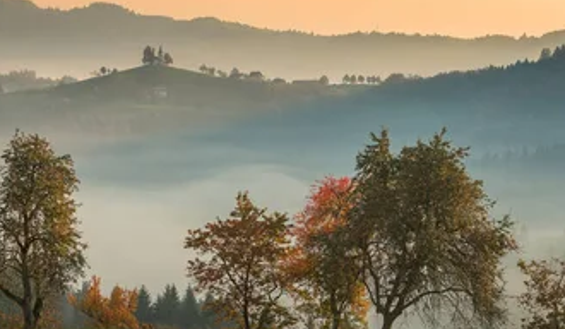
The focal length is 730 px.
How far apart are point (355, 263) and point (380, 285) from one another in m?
2.73

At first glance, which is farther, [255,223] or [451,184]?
[255,223]

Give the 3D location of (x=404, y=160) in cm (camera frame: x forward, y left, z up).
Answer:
(4857, -798, 26)

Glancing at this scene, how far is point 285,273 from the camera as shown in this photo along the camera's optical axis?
5475 centimetres

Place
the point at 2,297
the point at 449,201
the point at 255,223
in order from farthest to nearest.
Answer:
the point at 2,297 > the point at 255,223 > the point at 449,201

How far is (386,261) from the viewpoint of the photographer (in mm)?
49760

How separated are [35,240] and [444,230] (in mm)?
27814

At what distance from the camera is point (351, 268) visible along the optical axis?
49.2 meters

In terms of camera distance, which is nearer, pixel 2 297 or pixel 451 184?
pixel 451 184

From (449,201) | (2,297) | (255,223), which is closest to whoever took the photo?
(449,201)

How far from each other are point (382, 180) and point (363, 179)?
5.62 ft

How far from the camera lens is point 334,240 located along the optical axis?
1928 inches

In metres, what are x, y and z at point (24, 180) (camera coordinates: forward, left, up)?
(49.92, 17.94, -1.15)

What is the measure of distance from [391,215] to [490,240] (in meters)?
6.21

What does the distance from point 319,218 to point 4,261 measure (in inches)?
916

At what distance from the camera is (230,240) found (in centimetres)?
5481

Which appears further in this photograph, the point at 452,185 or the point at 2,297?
the point at 2,297

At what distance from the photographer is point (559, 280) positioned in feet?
160

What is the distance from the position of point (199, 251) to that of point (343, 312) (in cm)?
1299

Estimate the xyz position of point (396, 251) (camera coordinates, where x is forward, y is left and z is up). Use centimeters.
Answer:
(4867, -745, -570)

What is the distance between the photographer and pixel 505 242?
46.4m

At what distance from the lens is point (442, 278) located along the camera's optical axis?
1840 inches

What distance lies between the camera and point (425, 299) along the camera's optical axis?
51497 millimetres
